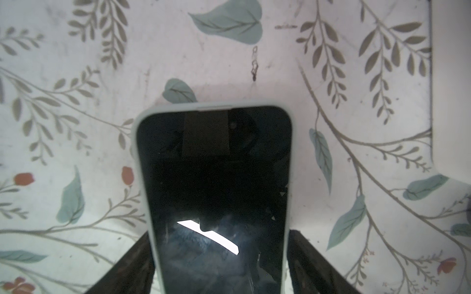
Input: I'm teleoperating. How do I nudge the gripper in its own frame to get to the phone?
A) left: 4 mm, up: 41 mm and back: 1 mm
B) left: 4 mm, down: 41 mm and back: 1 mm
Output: A
